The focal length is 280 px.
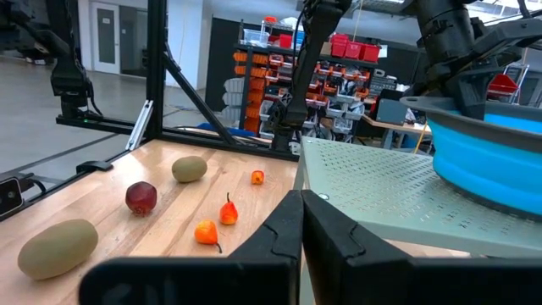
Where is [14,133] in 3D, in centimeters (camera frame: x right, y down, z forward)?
(-263.7, -21.2, 277.7)

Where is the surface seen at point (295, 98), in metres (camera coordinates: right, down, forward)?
(0.061, -0.141, 0.698)

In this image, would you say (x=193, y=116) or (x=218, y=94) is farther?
(x=218, y=94)

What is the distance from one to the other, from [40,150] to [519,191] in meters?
3.275

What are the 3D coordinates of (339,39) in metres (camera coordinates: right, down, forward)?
(0.546, -0.932, 2.216)

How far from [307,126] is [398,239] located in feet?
7.500

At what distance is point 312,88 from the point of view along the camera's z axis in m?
2.417

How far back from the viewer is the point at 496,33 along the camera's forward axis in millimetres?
283

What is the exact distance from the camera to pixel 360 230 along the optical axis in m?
0.070

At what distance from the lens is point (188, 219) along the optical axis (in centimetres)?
43.0

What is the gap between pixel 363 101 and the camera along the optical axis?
2.431 metres

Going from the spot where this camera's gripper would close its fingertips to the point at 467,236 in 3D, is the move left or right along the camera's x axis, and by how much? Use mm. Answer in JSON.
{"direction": "right", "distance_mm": 133}

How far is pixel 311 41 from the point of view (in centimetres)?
62.6

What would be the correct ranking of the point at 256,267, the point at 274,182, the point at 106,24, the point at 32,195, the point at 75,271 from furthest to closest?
the point at 106,24 > the point at 274,182 > the point at 32,195 > the point at 75,271 > the point at 256,267

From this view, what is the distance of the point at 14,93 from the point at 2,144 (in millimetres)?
2242

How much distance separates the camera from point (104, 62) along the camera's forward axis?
4873 millimetres

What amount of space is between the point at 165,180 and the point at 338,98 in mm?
2026

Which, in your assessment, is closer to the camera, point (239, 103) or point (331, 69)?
point (331, 69)

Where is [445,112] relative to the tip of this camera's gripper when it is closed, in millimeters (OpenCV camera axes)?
(150, -57, 142)

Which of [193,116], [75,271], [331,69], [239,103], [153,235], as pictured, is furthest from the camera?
[193,116]

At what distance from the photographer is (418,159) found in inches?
15.11

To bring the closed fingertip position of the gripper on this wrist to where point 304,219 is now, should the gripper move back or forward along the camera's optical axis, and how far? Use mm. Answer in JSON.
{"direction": "back", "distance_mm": 25}

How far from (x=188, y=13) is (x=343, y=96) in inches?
142.83

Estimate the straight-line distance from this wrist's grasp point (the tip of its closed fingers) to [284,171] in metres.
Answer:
0.585

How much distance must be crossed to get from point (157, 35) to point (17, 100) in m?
4.536

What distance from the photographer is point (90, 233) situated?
0.313m

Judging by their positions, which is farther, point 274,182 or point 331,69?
point 331,69
